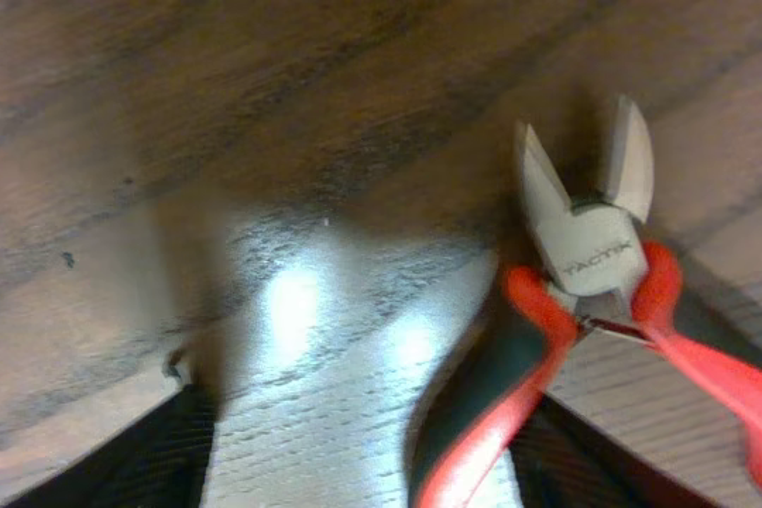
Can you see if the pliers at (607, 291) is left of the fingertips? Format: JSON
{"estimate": false}

